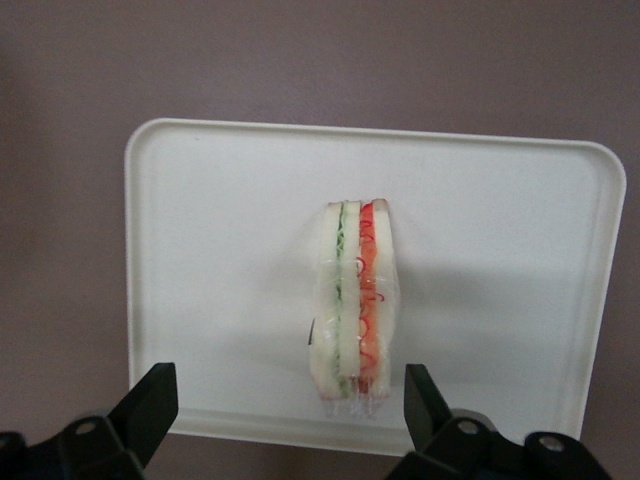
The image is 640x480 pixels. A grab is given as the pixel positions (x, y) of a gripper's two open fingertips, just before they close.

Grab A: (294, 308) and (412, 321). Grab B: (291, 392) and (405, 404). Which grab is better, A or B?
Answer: A

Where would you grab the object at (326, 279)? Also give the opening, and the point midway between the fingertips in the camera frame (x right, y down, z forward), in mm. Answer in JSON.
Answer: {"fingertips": [[300, 292], [412, 305]], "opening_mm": 75, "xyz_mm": [22, 36, 259]}

